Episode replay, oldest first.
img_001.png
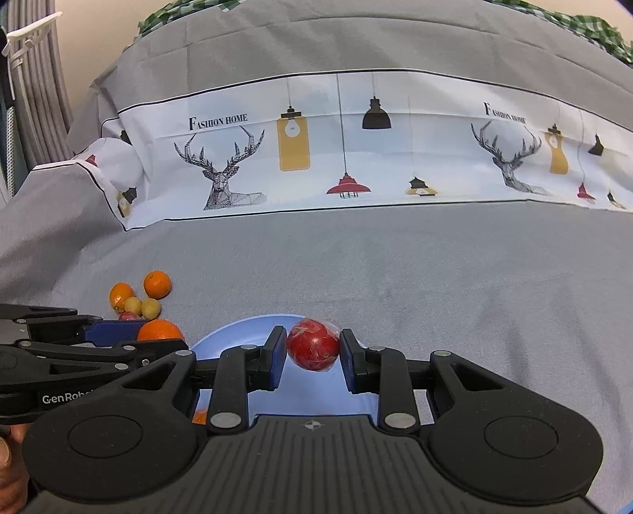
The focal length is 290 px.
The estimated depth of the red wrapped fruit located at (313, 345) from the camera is 13.0cm.
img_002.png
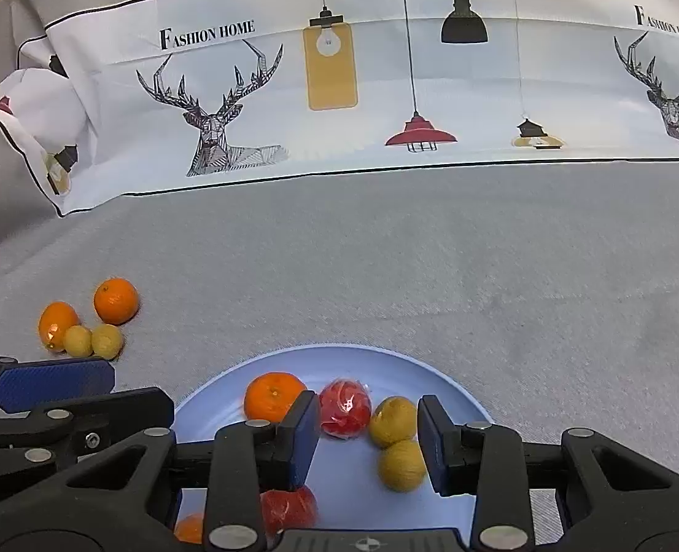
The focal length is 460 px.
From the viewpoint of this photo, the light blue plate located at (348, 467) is 23.2cm away.
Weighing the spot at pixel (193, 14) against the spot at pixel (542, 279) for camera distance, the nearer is the spot at pixel (542, 279).
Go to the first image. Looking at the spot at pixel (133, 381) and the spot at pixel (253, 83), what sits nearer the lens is the spot at pixel (133, 381).
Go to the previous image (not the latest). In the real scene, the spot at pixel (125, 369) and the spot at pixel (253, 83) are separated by 57.4cm, point to point.
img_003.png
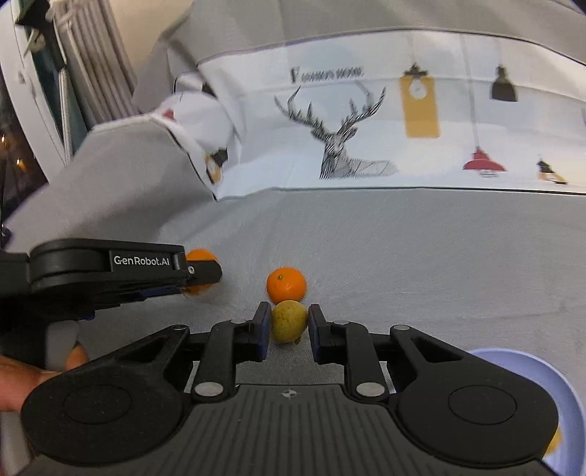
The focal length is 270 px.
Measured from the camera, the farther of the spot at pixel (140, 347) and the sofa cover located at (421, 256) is the sofa cover located at (421, 256).
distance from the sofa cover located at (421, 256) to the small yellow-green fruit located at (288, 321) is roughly 19.7cm
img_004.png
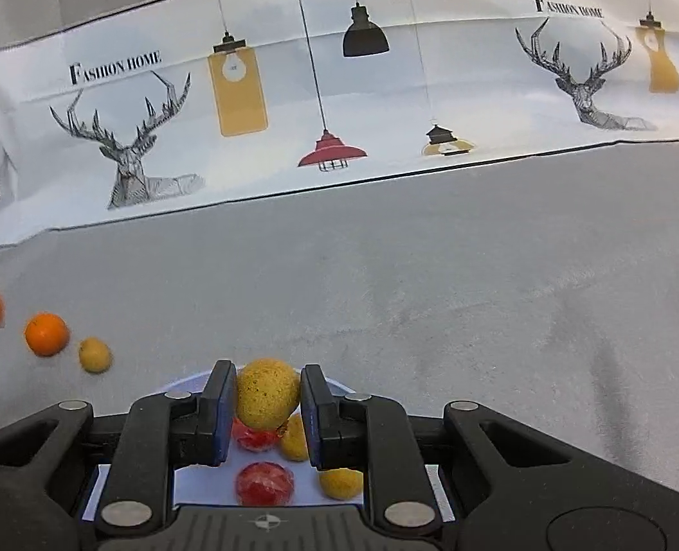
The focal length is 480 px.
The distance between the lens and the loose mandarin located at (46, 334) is 34.3cm.
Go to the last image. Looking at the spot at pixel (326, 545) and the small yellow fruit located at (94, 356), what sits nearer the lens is the spot at pixel (326, 545).
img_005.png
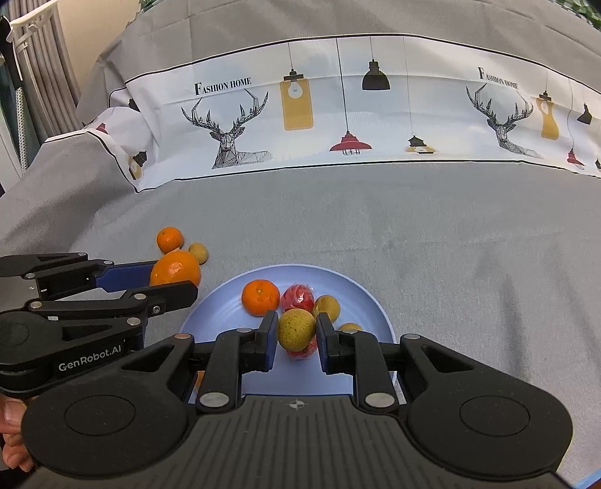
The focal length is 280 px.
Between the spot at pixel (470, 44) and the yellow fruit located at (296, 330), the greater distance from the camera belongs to the spot at pixel (470, 44).
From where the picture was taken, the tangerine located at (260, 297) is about 26.7cm away.
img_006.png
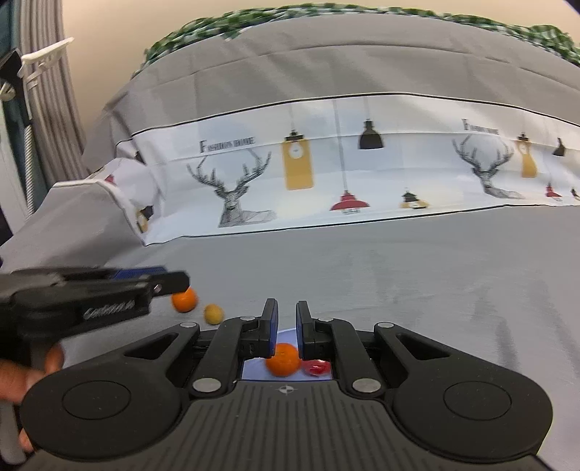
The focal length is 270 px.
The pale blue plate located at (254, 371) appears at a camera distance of 27.4cm.
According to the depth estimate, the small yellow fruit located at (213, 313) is 34.0cm from the camera.
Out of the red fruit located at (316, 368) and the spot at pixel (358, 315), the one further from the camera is the spot at pixel (358, 315).
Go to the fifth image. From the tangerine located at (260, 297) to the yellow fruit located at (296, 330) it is 13.9cm.
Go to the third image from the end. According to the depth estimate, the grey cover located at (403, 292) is 37.5cm from the camera.
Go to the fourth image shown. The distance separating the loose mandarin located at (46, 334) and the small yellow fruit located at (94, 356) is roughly 5.6cm.
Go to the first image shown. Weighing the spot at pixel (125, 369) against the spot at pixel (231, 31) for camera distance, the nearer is the spot at pixel (125, 369).
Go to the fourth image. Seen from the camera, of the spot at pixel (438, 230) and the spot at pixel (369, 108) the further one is the spot at pixel (369, 108).
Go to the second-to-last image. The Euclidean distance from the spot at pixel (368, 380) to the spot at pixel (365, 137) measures 53.4cm.
